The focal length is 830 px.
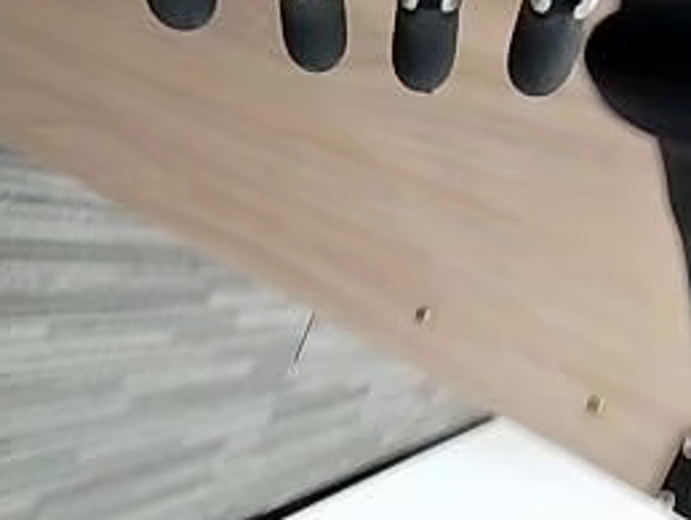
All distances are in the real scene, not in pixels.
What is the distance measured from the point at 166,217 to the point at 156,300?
2.346ft

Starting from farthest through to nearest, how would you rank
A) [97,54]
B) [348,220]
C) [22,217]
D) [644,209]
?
[22,217], [97,54], [348,220], [644,209]

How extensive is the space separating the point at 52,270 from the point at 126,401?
0.286 m

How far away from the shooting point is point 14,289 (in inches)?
38.58

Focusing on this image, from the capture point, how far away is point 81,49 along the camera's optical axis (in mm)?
504

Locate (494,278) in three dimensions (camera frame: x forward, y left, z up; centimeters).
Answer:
(38.2, -6.9, -0.9)

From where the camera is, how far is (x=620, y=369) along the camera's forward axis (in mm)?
356

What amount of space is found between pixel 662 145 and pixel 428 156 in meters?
0.330

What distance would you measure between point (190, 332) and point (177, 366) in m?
0.060

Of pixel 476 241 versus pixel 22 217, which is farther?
pixel 22 217

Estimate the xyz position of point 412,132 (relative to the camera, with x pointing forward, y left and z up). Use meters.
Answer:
(0.393, -0.032, 0.060)

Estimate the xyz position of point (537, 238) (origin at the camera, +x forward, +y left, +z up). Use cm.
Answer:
(36.7, -8.5, 0.9)

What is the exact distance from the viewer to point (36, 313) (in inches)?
40.20

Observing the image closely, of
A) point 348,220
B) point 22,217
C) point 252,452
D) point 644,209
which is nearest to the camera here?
point 644,209

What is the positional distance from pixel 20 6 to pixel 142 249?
617mm

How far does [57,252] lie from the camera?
1006mm

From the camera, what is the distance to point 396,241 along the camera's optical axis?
16.04 inches

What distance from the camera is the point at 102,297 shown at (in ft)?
3.601

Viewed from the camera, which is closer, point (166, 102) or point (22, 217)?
point (166, 102)

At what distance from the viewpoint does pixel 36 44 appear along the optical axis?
1.718 feet

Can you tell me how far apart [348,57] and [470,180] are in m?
0.086

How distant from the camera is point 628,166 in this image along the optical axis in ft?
1.116

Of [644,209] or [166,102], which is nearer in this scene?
[644,209]
